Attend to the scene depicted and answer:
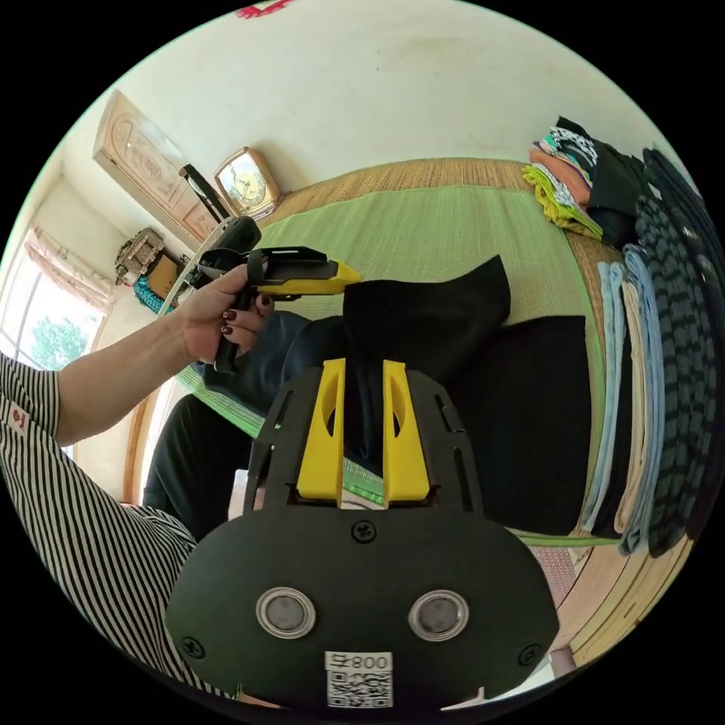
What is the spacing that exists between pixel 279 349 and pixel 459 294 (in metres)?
0.336

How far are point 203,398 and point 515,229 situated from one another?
32.35 inches

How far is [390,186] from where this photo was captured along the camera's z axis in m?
0.532

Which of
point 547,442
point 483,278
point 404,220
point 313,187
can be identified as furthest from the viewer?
point 313,187

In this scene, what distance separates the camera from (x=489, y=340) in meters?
0.270

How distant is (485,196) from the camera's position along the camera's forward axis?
38.7 centimetres

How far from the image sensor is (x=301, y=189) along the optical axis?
0.810 meters

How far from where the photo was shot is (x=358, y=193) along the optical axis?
0.581 meters

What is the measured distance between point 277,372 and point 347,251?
32.8 cm

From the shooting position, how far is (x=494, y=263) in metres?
0.294

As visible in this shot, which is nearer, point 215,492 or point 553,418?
point 553,418

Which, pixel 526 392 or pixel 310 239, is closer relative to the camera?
pixel 526 392

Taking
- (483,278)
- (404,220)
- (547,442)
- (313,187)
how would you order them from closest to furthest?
(547,442) → (483,278) → (404,220) → (313,187)

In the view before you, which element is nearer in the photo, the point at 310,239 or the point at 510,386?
the point at 510,386

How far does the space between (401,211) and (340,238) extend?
0.176 m

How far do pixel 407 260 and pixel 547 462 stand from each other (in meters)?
0.417

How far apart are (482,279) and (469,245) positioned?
114 millimetres

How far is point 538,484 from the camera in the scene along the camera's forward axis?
185 mm

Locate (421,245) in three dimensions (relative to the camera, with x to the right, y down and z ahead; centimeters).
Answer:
(11.8, -26.2, 39.4)

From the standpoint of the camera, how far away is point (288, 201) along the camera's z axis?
798 mm

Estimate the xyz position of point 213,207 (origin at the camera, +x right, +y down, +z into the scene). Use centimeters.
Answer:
(-103.5, -110.8, 95.7)

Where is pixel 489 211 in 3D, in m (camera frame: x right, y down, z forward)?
(0.291, -0.372, 0.365)

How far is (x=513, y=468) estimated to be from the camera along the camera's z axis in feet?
0.674
